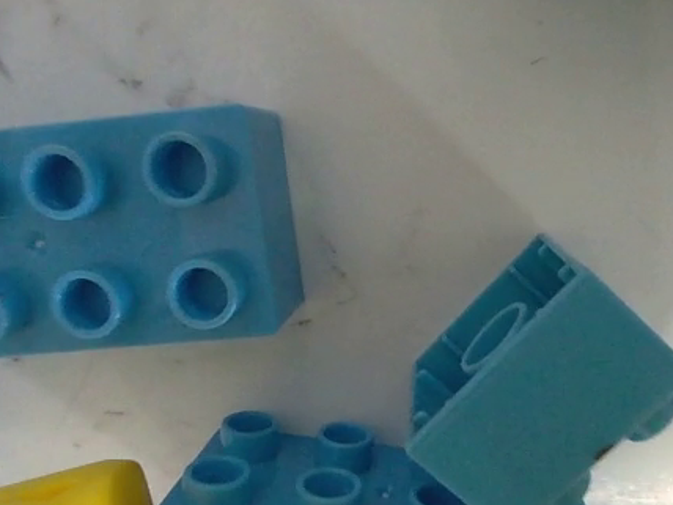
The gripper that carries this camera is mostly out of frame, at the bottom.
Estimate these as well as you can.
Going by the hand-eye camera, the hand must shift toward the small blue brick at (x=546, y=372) up.
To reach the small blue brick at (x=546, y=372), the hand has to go right.
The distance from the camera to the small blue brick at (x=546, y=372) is 0.073 m.
